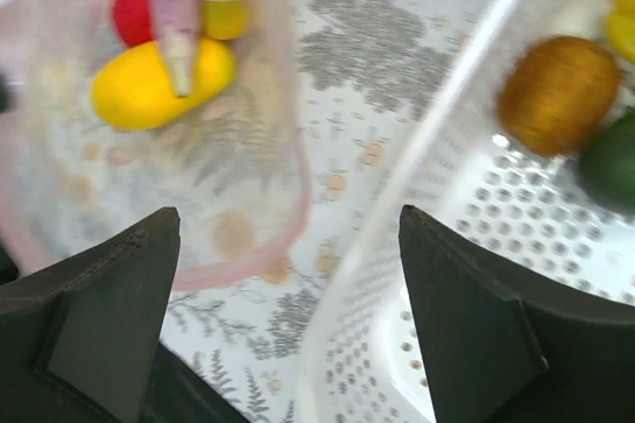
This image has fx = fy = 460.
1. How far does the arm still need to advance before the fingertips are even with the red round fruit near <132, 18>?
Approx. 22 cm.
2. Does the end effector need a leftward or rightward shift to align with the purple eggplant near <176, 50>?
Left.
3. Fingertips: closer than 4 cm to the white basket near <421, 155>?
No.
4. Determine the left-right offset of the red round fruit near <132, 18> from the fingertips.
Left by 12 cm.
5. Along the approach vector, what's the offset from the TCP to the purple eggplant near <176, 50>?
Approx. 17 cm.
